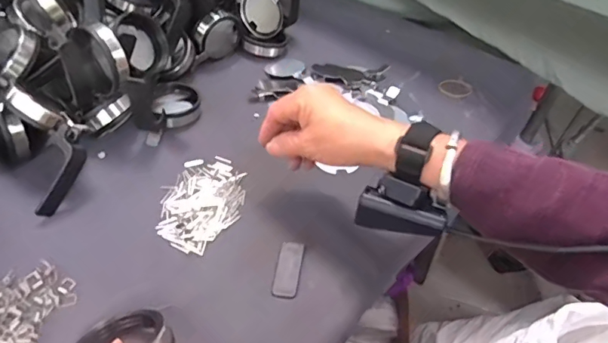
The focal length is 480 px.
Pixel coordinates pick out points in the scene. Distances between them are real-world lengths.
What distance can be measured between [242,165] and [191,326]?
186 millimetres

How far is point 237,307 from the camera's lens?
1.333 ft

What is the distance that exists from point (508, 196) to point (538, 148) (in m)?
0.780

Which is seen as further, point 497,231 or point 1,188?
point 1,188

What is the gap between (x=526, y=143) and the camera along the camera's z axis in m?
1.017

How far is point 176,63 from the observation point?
1.999ft

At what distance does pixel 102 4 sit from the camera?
560 millimetres

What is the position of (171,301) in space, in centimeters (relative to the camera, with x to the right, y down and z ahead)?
(-11.2, 11.0, 40.7)

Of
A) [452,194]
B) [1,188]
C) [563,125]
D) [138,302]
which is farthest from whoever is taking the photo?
[563,125]

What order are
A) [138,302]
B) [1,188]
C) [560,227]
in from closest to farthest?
[560,227] → [138,302] → [1,188]

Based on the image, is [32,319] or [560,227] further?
[32,319]

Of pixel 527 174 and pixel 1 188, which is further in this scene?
pixel 1 188

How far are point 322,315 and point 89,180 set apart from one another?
0.269m

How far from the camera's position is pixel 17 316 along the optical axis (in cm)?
37.5

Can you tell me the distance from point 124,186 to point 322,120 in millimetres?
220

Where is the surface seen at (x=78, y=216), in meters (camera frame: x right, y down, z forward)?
(-0.213, 0.042, 0.455)

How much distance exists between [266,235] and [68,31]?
293 mm

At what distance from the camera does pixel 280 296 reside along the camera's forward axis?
0.413m

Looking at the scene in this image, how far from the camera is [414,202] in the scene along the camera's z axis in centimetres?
36.5

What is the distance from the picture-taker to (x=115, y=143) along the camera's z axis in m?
0.524

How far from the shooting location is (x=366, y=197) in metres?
0.378

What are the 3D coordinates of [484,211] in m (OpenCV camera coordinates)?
(0.133, 0.030, 0.354)

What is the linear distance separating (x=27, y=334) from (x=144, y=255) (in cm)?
10.7
